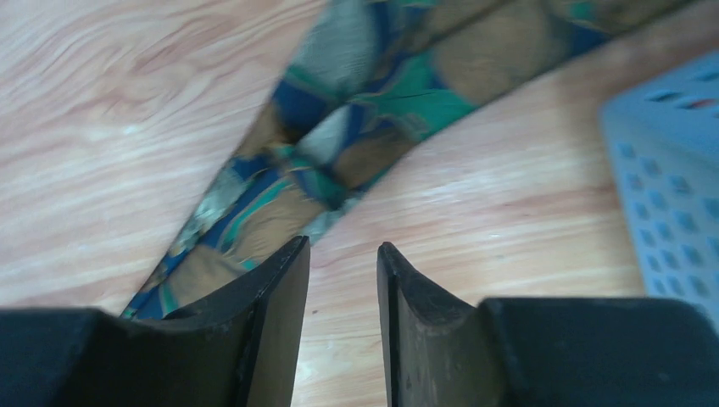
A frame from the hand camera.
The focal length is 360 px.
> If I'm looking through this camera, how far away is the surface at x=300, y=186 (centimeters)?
16.1 cm
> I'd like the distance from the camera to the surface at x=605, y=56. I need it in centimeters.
14.8 cm
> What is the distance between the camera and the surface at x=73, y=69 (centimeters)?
16.5 cm
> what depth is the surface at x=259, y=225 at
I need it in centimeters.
17.8 cm
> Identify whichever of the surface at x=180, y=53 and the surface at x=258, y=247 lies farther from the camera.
the surface at x=258, y=247
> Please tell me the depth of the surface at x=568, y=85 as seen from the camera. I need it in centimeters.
15.4 cm
